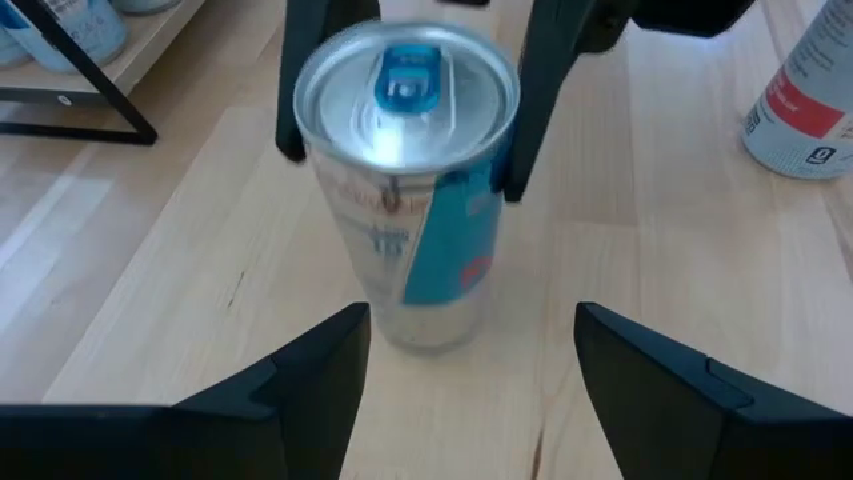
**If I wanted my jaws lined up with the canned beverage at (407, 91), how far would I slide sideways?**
left by 1.5 cm

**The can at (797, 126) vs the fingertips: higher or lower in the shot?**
higher

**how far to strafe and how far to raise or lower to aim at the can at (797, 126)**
right by 17.0 cm, then up by 3.8 cm

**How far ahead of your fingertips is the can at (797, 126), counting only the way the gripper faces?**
~12.2 cm

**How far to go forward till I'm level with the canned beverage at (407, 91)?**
~0.6 cm

